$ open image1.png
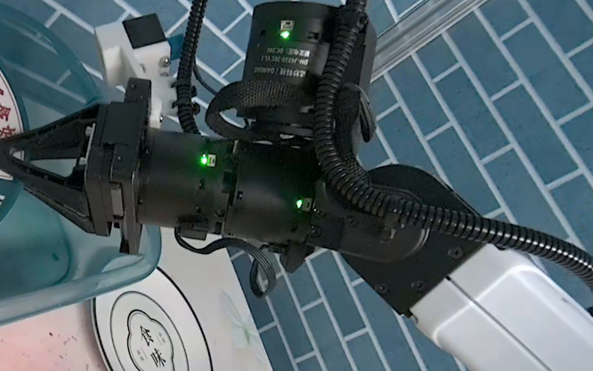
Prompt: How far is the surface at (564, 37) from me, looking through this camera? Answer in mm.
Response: about 769 millimeters

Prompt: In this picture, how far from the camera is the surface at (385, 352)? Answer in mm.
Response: about 761 millimeters

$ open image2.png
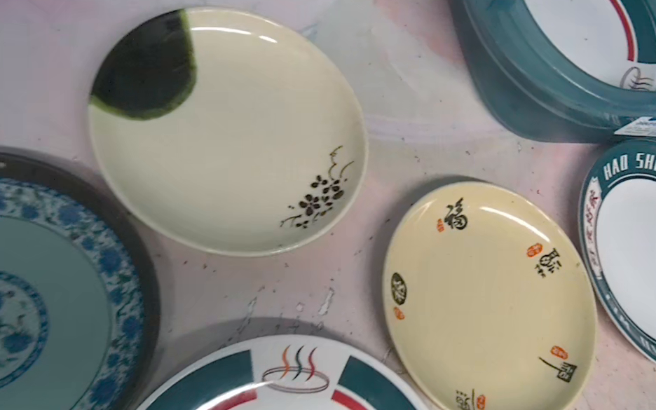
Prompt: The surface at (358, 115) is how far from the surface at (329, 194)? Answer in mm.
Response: about 53 millimeters

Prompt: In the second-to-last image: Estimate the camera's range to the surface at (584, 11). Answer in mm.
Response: about 768 millimeters

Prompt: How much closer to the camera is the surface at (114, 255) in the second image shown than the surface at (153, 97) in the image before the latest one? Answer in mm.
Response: 69 millimeters

